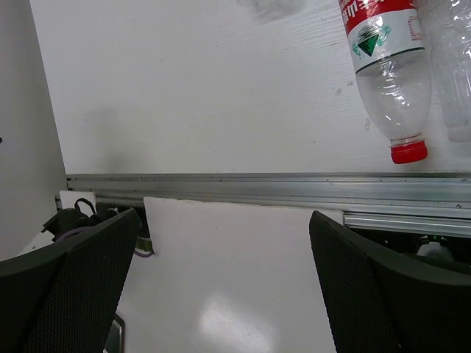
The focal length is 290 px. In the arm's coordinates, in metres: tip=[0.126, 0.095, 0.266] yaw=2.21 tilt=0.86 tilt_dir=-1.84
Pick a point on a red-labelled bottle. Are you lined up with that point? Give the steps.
Red-labelled bottle: at (384, 81)
Spot straight below the gripper: (353, 153)
Error right in the image: about 0.032 m
Error up in the image: about 0.081 m
Image right, in the arm's axes = (cos(yaw), sin(yaw)) = (cos(2.21), sin(2.21)) = (-0.597, 0.803)
Image up, in the arm's axes = (-sin(yaw), cos(yaw)) = (-0.803, -0.597)
Move = error right * image right + error up * image up = 0.032 * (-0.597, 0.803) + 0.081 * (-0.803, -0.597) = (-0.084, -0.023) m
Target = tip + move = (0.126, 0.095) + (-0.084, -0.023) = (0.042, 0.072) m
Length of the move = sqrt((-0.084)^2 + (-0.023)^2) = 0.087 m
Lined up (within 0.02 m)? 0.087 >= 0.02, so no
